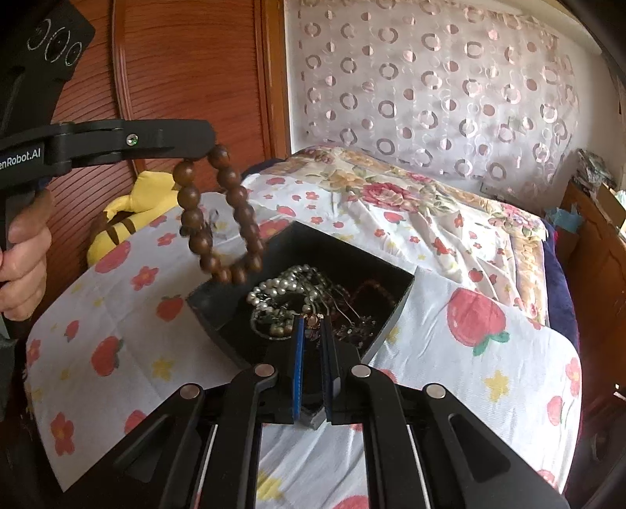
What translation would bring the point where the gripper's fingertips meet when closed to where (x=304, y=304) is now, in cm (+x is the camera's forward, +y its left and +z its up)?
(7.9, 0.7, 0.2)

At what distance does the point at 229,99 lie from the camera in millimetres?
837

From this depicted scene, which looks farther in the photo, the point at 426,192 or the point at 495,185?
the point at 495,185

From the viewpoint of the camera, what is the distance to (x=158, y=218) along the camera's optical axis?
1.197 ft

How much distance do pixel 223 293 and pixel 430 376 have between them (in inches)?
7.38

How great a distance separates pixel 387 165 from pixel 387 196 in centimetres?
34.9

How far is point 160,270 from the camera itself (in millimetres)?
268

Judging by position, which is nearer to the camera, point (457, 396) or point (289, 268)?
point (457, 396)

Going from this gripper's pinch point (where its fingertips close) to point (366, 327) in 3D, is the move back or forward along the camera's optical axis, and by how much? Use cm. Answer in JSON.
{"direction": "forward", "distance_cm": 5.8}

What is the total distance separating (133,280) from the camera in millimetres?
256

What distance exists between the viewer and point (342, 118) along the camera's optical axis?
1.732 meters

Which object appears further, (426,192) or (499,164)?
(499,164)

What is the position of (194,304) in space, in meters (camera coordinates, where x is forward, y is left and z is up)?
(0.165, 0.089, -0.030)

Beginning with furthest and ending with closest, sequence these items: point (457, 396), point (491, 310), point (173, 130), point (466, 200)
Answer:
point (466, 200) > point (491, 310) > point (457, 396) > point (173, 130)

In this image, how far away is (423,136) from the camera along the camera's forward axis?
4.909ft

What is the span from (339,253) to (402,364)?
11.1 centimetres

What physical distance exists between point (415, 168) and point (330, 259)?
6.061ft

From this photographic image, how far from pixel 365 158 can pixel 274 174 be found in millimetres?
514

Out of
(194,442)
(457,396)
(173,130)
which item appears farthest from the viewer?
(457,396)

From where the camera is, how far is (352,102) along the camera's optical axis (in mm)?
1599

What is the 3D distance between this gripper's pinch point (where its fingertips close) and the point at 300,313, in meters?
0.079

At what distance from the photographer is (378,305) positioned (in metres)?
0.192

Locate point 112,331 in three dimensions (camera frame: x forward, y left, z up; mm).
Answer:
(197, 229, -77)

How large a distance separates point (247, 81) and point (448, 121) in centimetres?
138.6

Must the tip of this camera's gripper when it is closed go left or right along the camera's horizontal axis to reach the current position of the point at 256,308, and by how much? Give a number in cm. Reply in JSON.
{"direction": "left", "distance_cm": 5.0}

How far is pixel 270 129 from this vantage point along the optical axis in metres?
1.124

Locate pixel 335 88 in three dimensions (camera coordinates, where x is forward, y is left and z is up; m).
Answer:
(1.578, -0.192, 1.429)
